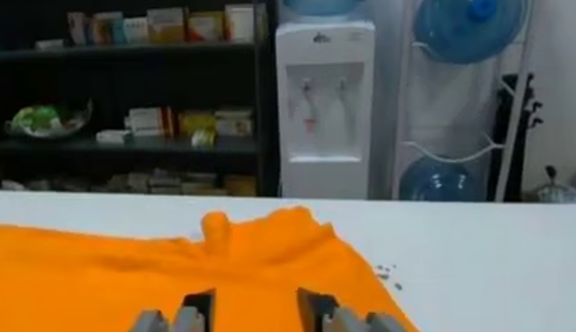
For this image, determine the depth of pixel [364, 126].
around 150.6 centimetres
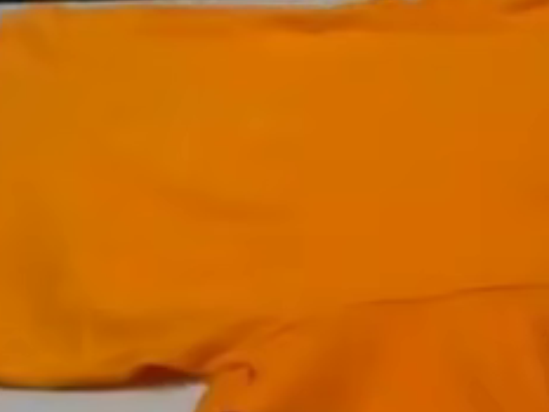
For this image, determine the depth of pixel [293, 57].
around 55.3 centimetres
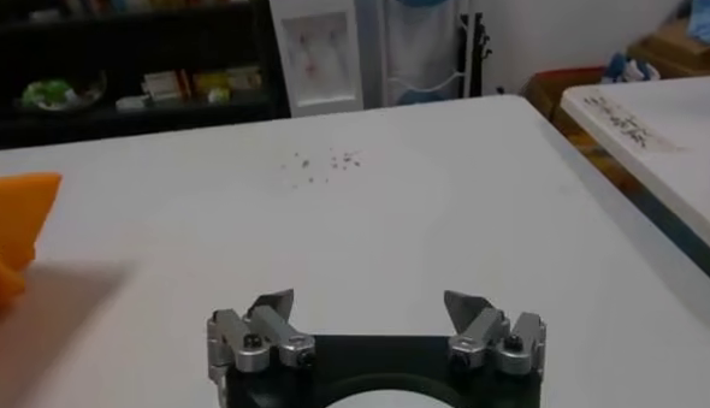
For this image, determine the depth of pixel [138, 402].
around 27.8 centimetres
